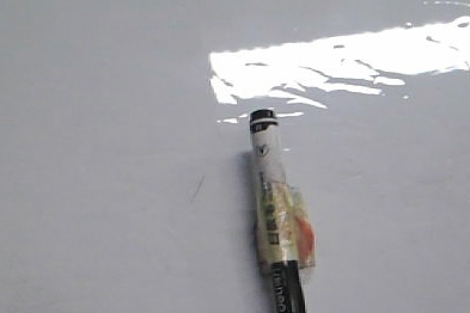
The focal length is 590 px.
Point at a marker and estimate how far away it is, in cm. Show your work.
Pixel: (278, 227)
Opposite edges: (263, 244), (296, 241)
Span in the image = √((296 − 263)² + (244 − 241)²) = 33 px
True span ≈ 1.7 cm
Depth = focal length × true span / span in the image = 590 × 1.7 / 33 = 30.4 cm
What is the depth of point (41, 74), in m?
0.325
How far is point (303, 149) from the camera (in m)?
0.329
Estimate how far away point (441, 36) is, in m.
0.350
